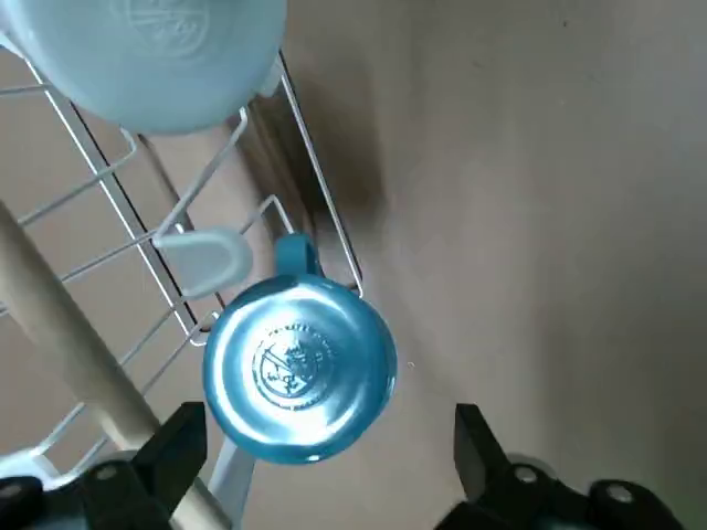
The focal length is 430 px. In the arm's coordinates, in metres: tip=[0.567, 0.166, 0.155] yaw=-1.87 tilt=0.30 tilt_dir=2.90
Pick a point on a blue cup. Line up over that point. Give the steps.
Blue cup: at (301, 359)
Spot straight below the gripper: (332, 409)
Offset right in the image ≈ -0.010 m
Offset up in the image ≈ 0.022 m
Image right, in the arm's axes = (cos(yaw), sin(yaw)) = (cos(-1.87), sin(-1.87)) = (-0.295, -0.956)
Image up, in the arm's axes = (-sin(yaw), cos(yaw)) = (0.956, -0.295)
Move = offset right · image right + offset up · image up = -0.010 · (-0.295, -0.956) + 0.022 · (0.956, -0.295) = (0.024, 0.003) m
Goal = tip + move = (0.567, 0.166) + (0.024, 0.003) = (0.591, 0.169) m
Distance to move = √(0.024² + 0.003²) = 0.024 m
Already lined up (within 0.02 m)? 0.024 ≥ 0.02, so no
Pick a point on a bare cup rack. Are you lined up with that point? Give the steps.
Bare cup rack: at (35, 297)
Spot straight below the gripper: (332, 409)
Offset right in the image ≈ -0.075 m
Offset up in the image ≈ 0.059 m
Image right, in the arm's axes = (cos(yaw), sin(yaw)) = (cos(-1.87), sin(-1.87)) = (-0.295, -0.956)
Image up, in the arm's axes = (-sin(yaw), cos(yaw)) = (0.956, -0.295)
Move = offset right · image right + offset up · image up = -0.075 · (-0.295, -0.956) + 0.059 · (0.956, -0.295) = (0.079, 0.054) m
Goal = tip + move = (0.567, 0.166) + (0.079, 0.054) = (0.646, 0.220) m
Distance to move = √(0.079² + 0.054²) = 0.096 m
Lined up (within 0.02 m)? 0.096 ≥ 0.02, so no
